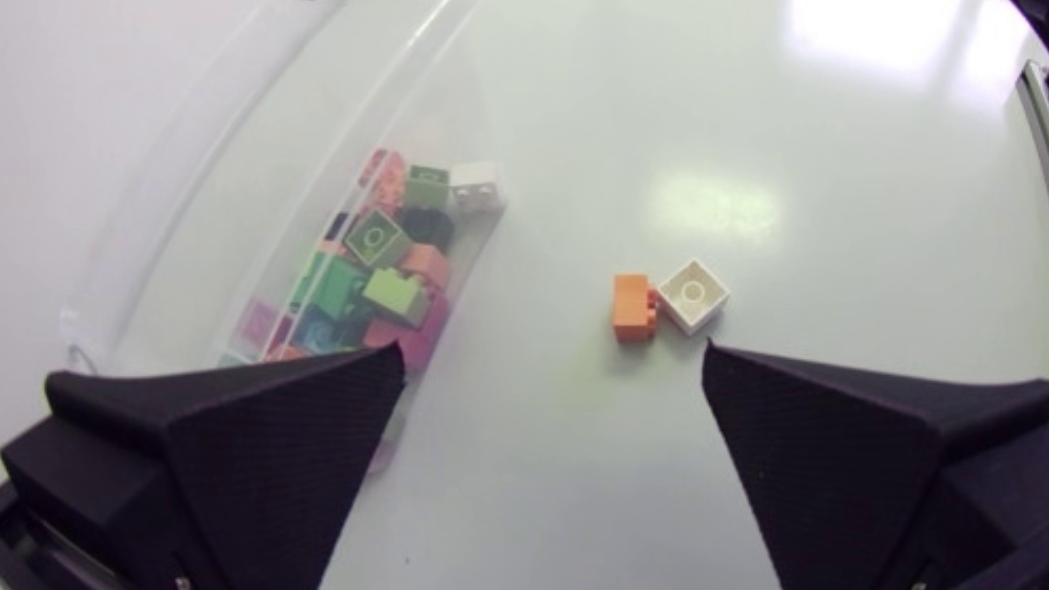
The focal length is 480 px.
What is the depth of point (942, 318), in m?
0.239
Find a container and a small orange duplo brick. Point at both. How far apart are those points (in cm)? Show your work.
Container: pixel (290, 240), depth ≈ 15.0 cm
Small orange duplo brick: pixel (635, 292), depth ≈ 26.8 cm
Difference across the image ≈ 14.2 cm
Depth difference = 26.8 - 15.0 = 11.8 cm
Straight-line distance = √(difference across the image² + depth difference²) = √(14.2² + 11.8²) = 18.5 cm
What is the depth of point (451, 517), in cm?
24.9
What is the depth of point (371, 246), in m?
0.210
